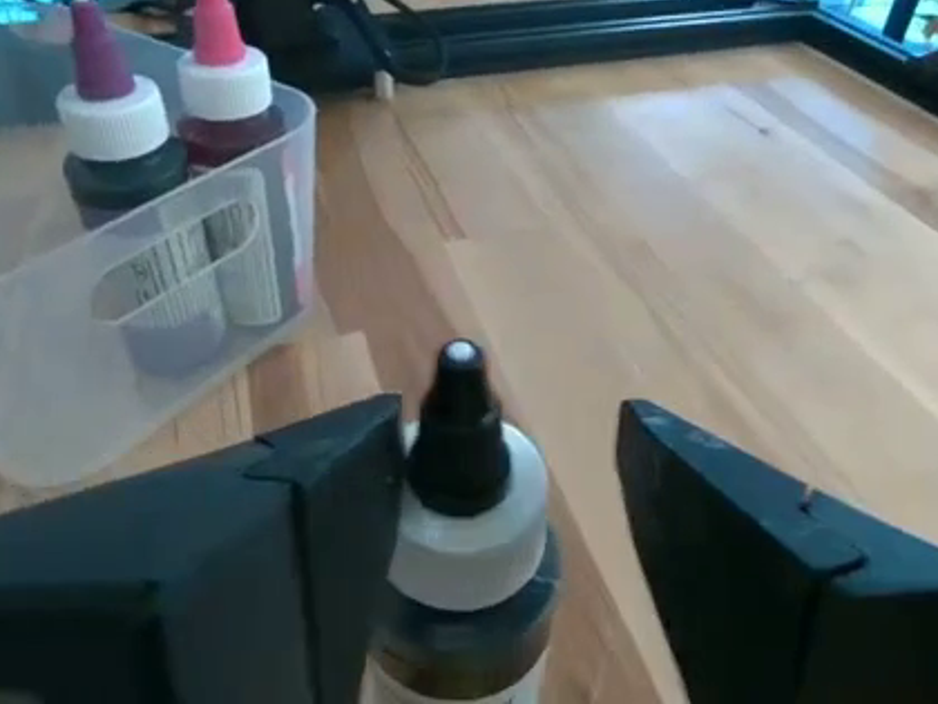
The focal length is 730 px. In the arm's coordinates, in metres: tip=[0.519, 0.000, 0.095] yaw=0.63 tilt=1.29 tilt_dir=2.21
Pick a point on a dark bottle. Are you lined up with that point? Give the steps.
Dark bottle: pixel (465, 486)
Going straight down, the gripper lands: below the picture
Offset right in the picture: about -0.008 m
Offset up in the picture: about -0.014 m (measured parallel to the ground, though from here the point appears above the landing spot)
Picture right, in the arm's axes = (cos(yaw), sin(yaw)) = (cos(0.63), sin(0.63)) = (0.808, 0.589)
Picture up, in the arm's axes = (-sin(yaw), cos(yaw)) = (-0.589, 0.808)
Move = offset right * picture right + offset up * picture up = -0.008 * (0.808, 0.589) + (-0.014) * (-0.589, 0.808) = (0.002, -0.016) m
Goal = tip + move = (0.519, 0.000) + (0.002, -0.016) = (0.521, -0.016) m
Distance to move = sqrt(0.002^2 + (-0.016)^2) = 0.016 m
Lined up (within 0.02 m)? 0.016 < 0.02, so yes
